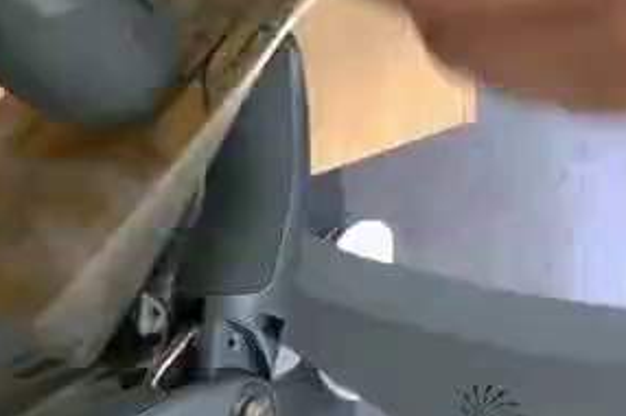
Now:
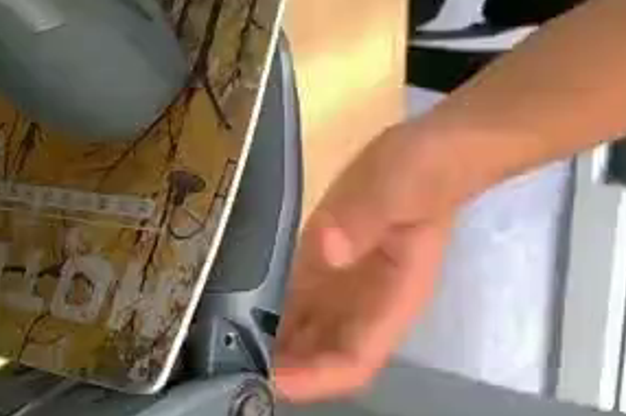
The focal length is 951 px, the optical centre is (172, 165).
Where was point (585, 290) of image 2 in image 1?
out of view
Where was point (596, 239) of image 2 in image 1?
out of view
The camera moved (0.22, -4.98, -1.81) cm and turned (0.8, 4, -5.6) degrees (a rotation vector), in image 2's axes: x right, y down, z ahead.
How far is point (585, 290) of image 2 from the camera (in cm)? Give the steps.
Match in image 1: out of view, so can't triangulate
Depth ≈ 304.0 cm
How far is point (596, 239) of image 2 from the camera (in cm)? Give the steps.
Match in image 1: out of view, so can't triangulate
Depth ≈ 301.8 cm
